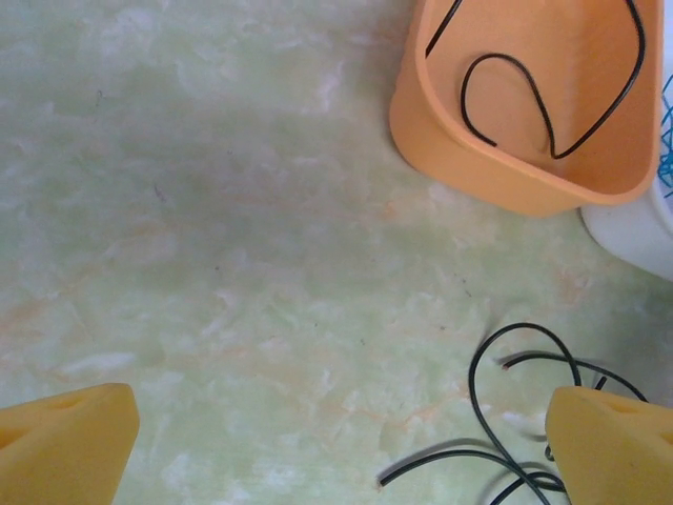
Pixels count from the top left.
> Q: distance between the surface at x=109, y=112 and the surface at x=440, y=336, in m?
Measured in 3D, the distance from the surface at x=109, y=112 to the surface at x=440, y=336 is 0.225 meters.
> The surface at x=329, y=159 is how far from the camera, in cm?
Along the camera's viewing axis, the surface at x=329, y=159 is 25.4 centimeters out.
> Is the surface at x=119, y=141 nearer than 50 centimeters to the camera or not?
Yes.
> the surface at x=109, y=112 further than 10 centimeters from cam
Yes.
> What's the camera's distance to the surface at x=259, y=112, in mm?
The z-distance from the camera to the surface at x=259, y=112 is 246 millimeters.
